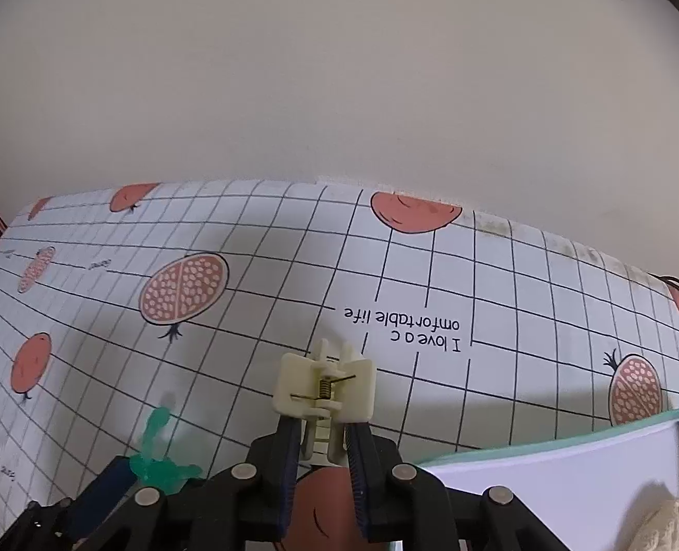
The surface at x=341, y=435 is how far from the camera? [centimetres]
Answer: 10.0
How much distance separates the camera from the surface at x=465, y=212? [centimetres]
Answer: 22.2
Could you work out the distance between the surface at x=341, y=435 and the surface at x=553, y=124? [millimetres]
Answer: 258
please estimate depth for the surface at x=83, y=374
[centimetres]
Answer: 16.4
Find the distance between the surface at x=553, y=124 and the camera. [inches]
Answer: 7.3
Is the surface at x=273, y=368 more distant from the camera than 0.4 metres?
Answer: Nope.
